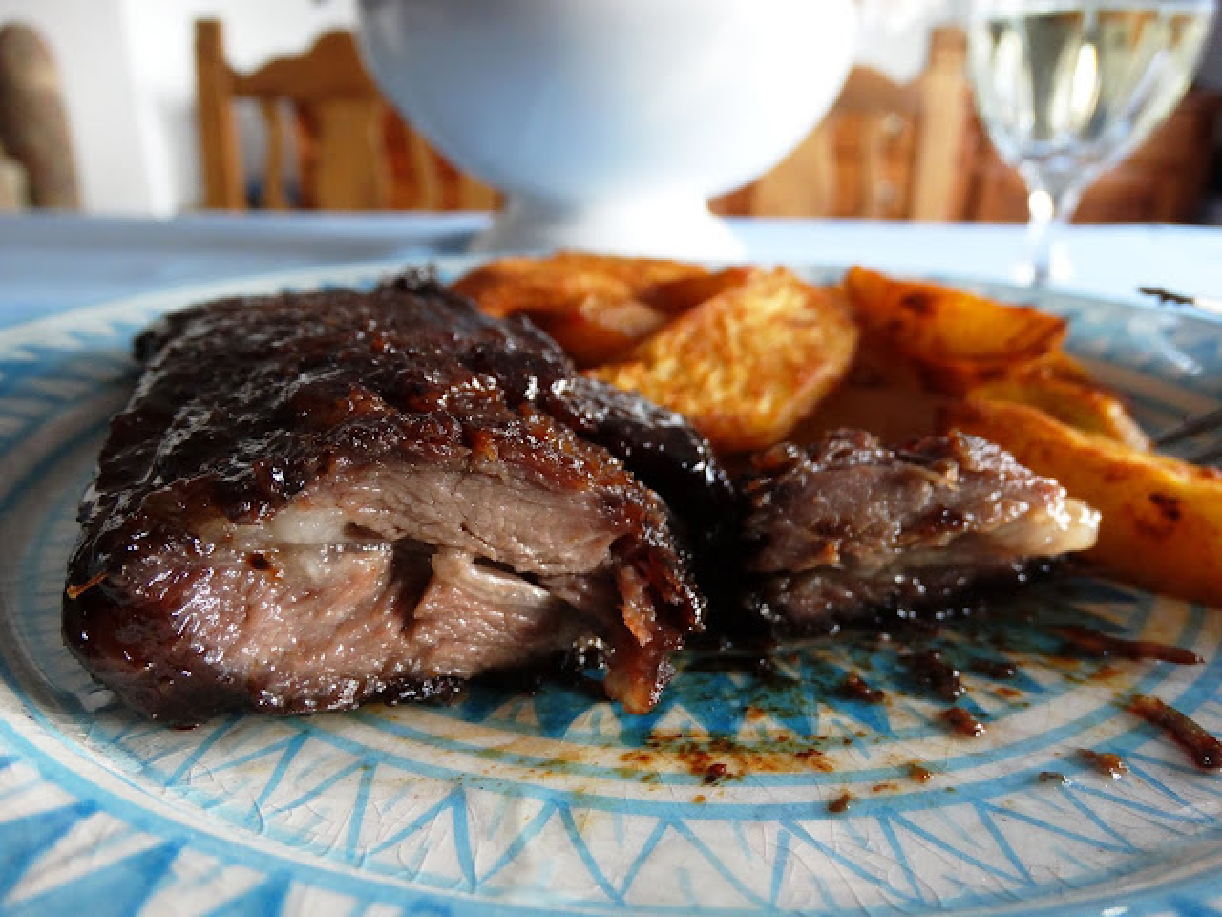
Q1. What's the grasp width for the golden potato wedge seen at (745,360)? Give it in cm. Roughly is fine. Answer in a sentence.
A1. To grasp the golden potato wedge seen at (745,360), the gripper must open about 4 centimetres.

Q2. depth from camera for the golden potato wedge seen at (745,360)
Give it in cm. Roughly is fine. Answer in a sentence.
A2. The distance from the camera to the golden potato wedge seen at (745,360) is 32 centimetres.

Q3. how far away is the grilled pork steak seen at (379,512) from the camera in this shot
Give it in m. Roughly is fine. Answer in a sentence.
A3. The estimated depth of the grilled pork steak seen at (379,512) from the camera is 0.25 metres.

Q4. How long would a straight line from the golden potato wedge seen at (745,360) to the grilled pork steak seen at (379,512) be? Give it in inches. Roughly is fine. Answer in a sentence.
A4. The golden potato wedge seen at (745,360) and the grilled pork steak seen at (379,512) are 4 inches apart.

